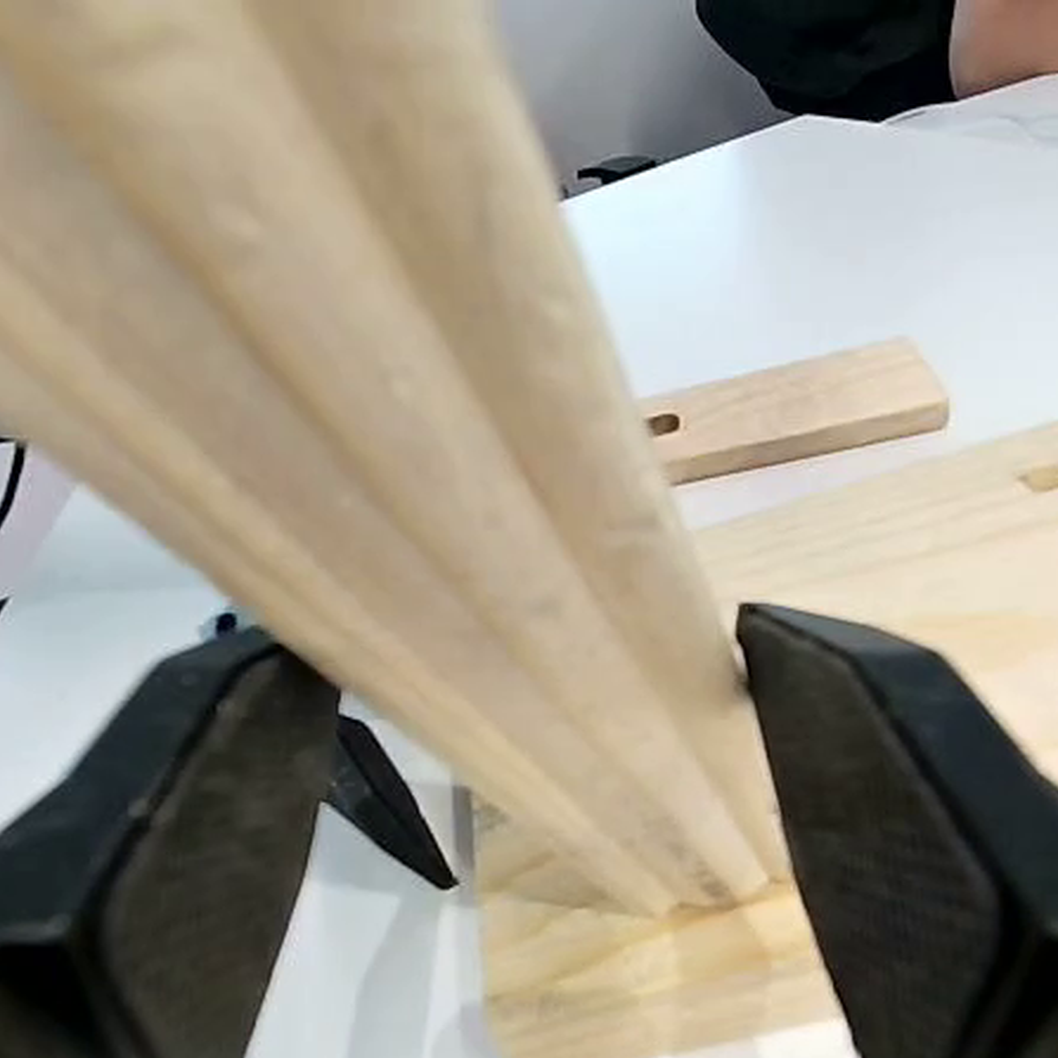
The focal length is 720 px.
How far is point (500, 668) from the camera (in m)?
0.083
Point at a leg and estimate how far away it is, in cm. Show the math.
Location: (342, 356)
Opposite edges: (179, 553), (522, 107)
Size in the image = sqrt((522 - 179)^2 + (553 - 107)^2) = 563 px
Real size ≈ 4.7 cm
Distance from the camera = focal length * real size / size in the image = 720 * 4.7 / 563 = 6.0 cm
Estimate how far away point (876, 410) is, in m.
0.254
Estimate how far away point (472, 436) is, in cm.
6.6
